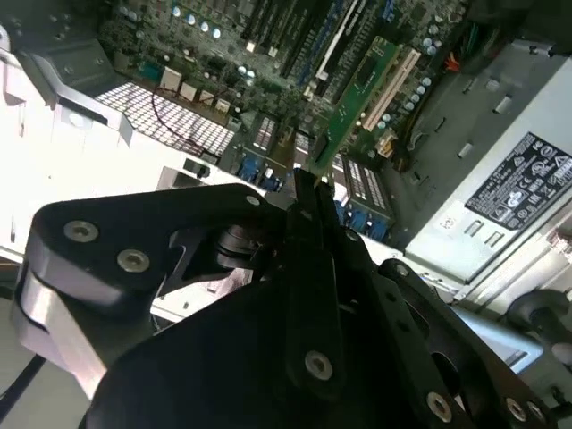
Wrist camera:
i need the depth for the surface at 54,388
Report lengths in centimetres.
168.8 centimetres
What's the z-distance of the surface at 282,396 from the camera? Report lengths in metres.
0.062 metres
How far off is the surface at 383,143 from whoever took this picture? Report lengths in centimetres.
37.0 centimetres
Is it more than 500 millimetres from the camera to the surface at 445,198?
no
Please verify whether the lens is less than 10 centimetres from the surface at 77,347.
yes
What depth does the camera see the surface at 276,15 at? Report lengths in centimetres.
33.3 centimetres
